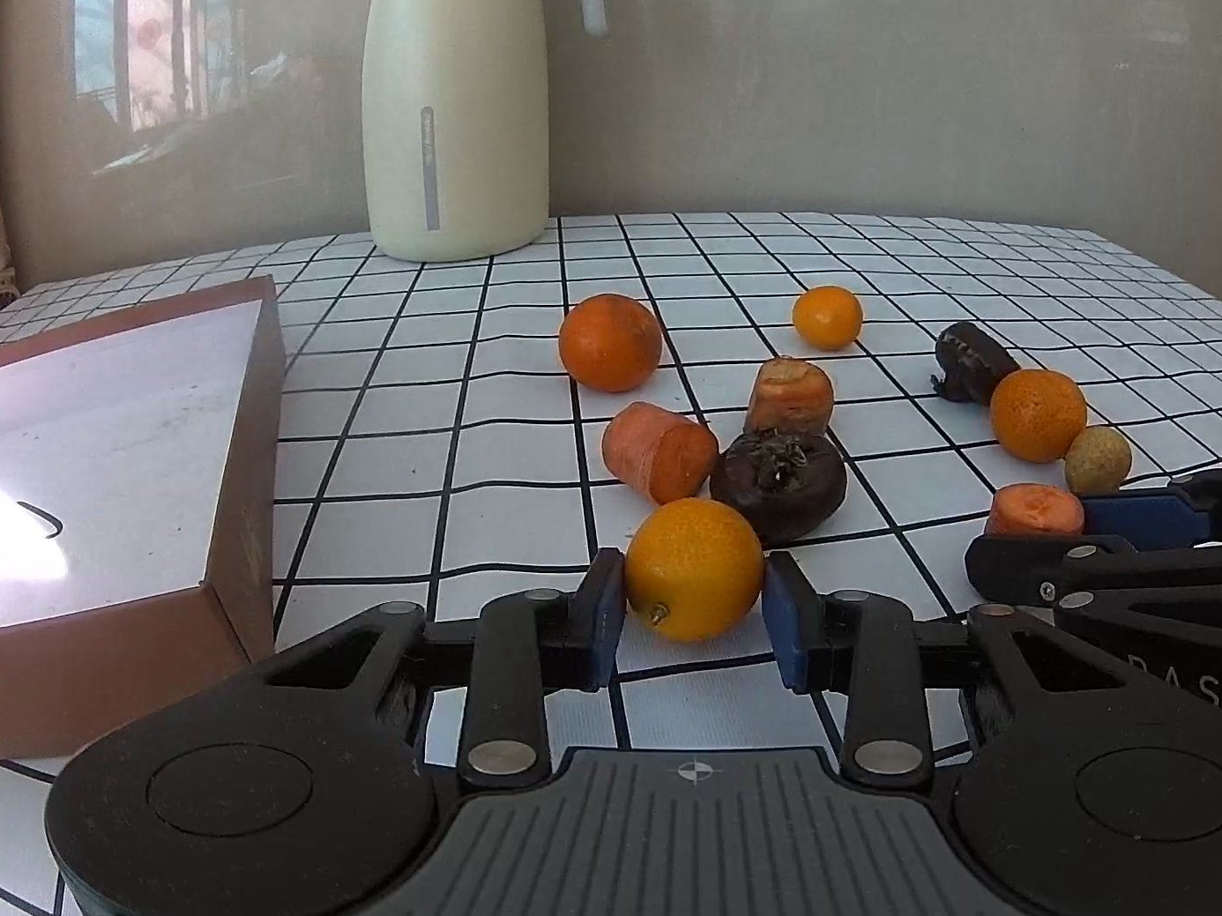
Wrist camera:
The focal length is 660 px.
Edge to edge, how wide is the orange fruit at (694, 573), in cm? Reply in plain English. A grasp on the orange fruit at (694, 573) requires a jaw opening of about 3.2 cm.
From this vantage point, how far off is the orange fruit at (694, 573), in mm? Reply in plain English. Looking through the camera, the orange fruit at (694, 573) is about 136 mm away.
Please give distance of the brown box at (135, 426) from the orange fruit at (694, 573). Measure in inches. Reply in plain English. From the brown box at (135, 426) to the orange fruit at (694, 573) it is 10.2 in.
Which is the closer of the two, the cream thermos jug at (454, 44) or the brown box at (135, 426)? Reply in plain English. Weighing the cream thermos jug at (454, 44) against the brown box at (135, 426) for camera distance, the nearer is the brown box.
